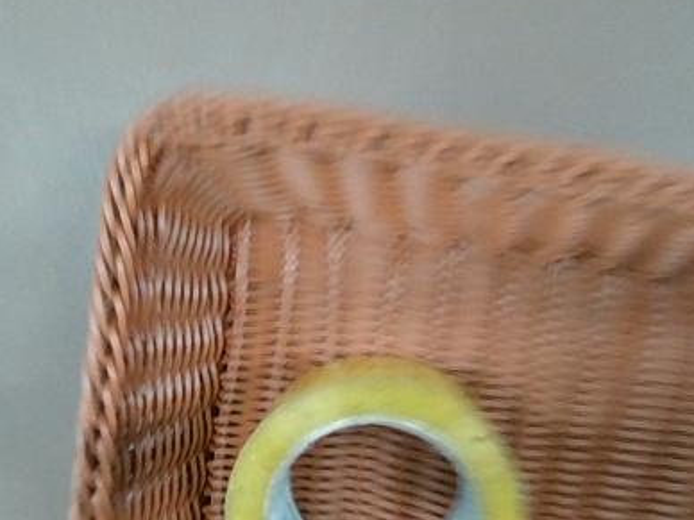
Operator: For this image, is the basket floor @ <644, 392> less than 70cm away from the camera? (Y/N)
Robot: Y
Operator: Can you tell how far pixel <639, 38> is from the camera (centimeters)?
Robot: 29.3cm
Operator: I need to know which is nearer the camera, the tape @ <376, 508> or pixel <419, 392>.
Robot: pixel <419, 392>
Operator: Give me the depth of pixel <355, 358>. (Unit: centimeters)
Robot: 30.1cm
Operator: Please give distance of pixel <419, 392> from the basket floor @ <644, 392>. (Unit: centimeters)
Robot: 11.0cm
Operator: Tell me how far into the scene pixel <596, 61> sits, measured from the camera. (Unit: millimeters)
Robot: 295mm
